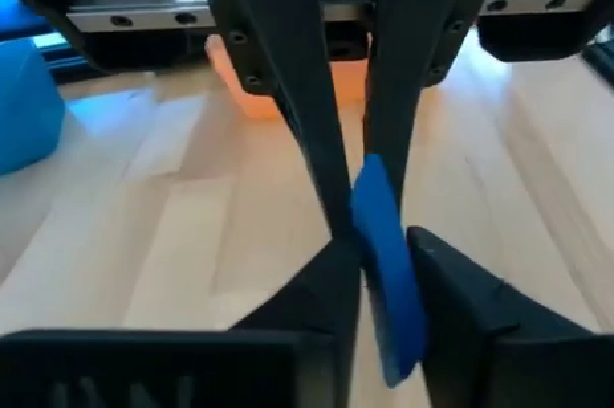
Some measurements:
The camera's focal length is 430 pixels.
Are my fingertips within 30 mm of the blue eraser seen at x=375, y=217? yes
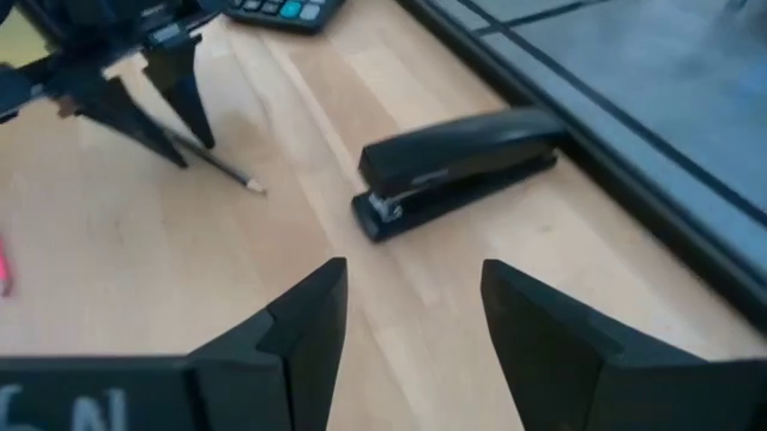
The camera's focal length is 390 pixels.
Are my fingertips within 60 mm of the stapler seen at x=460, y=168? no
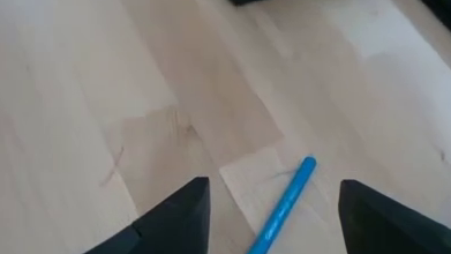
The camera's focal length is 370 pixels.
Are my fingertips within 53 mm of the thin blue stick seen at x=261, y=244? no
